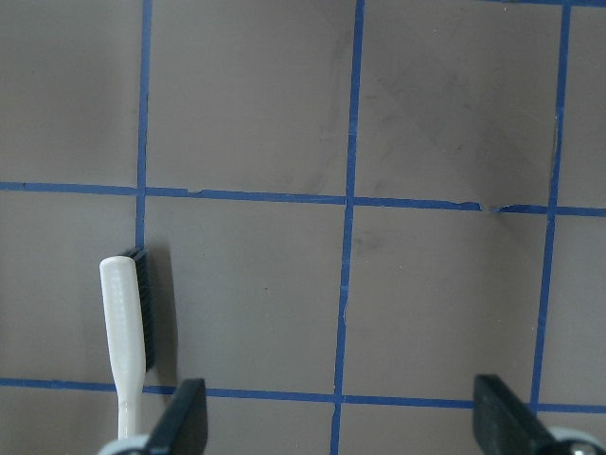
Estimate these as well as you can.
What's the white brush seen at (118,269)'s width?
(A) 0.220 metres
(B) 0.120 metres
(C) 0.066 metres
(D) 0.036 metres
(D)
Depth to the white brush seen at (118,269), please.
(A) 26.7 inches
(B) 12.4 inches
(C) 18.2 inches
(C)
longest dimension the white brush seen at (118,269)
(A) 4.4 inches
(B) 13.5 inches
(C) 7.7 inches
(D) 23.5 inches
(C)
